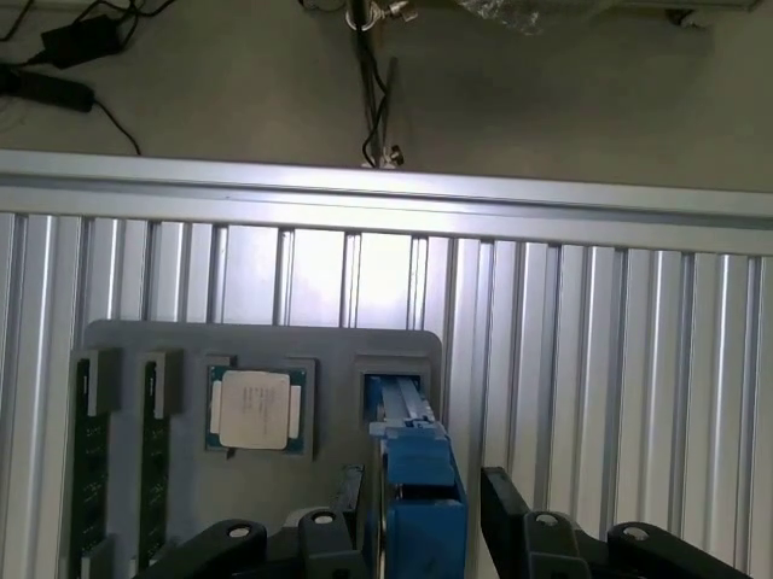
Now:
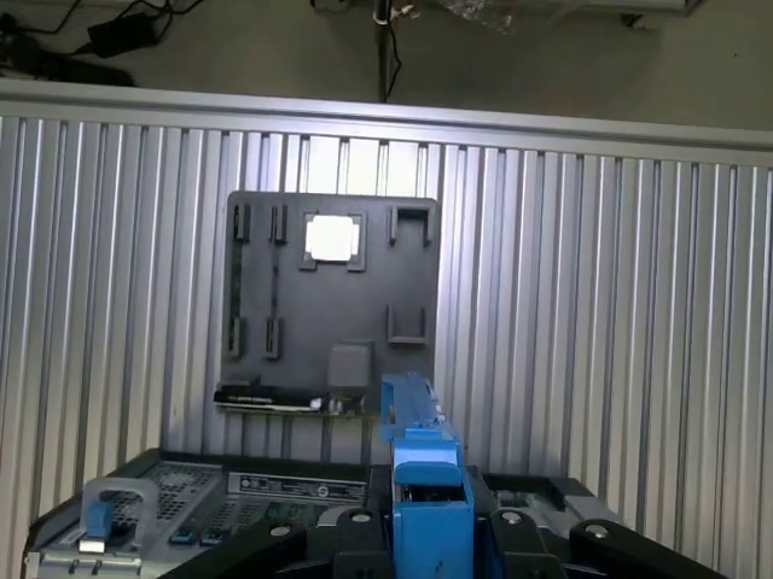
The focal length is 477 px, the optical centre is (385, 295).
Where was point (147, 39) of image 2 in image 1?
[111, 45]
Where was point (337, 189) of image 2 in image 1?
[276, 314]
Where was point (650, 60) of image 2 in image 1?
[701, 64]
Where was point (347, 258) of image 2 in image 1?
[281, 445]
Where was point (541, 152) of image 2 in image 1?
[618, 248]
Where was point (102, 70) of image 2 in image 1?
[58, 83]
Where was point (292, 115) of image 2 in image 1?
[201, 188]
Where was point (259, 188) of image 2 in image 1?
[146, 313]
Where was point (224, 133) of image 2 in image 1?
[87, 219]
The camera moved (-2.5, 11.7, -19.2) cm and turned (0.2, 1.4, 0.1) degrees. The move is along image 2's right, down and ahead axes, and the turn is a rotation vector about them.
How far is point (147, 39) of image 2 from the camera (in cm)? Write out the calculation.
Match in image 1: (111, 45)
Lens distortion: small
Without the rotation = (111, 45) rotated by (-0.2, -1.4, -0.1) degrees = (95, 44)
Shift in x = 95 - 147 = -52 px
Pixels from centre = 95 - 385 = -290 px
Depth = (focal length * move right - pixels from centre * move ahead) / shift = (477 * (-2.5) - (-290) * (-19.2)) / (-52) = (-1192.5 - 5568) / (-52) = -6760.5 / (-52) = 130.0 cm
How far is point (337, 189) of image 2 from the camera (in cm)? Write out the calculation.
Match in image 1: (276, 314)
Lens distortion: small
Without the rotation = (276, 314) rotated by (-0.2, -1.4, -0.1) degrees = (264, 316)
Shift in y = 316 - 189 = 127 px
Pixels from centre = 316 - 295 = 21 px
Depth = (focal length * move down - pixels from centre * move ahead) / shift = (477 * 11.7 - 21 * (-19.2)) / 127 = (5580.9 - (-403.2)) / 127 = 5984.1 / 127 = 47.1 cm
